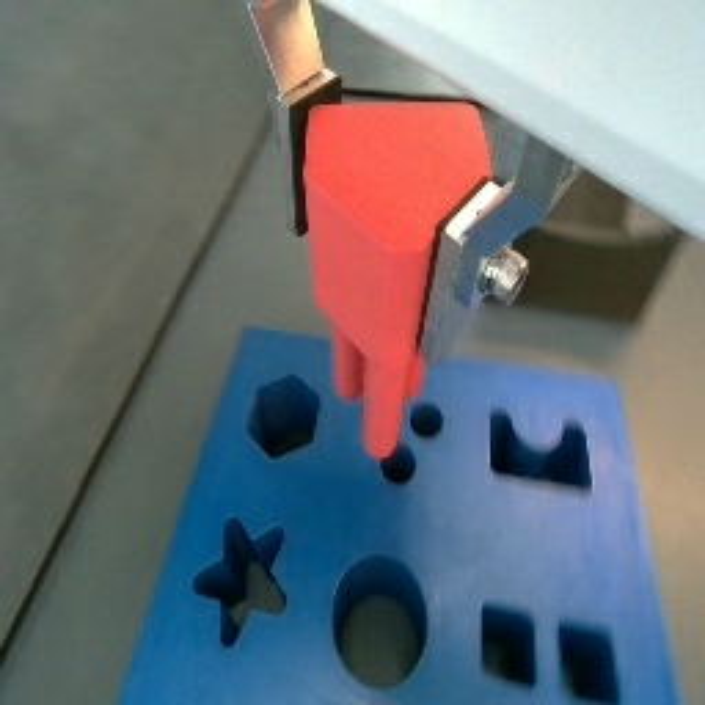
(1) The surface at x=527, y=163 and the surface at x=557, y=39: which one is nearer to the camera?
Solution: surface at x=557, y=39
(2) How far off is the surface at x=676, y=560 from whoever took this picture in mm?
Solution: 243
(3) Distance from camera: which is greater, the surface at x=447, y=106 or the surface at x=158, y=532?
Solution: surface at x=158, y=532
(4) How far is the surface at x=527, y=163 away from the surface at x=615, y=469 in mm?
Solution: 180
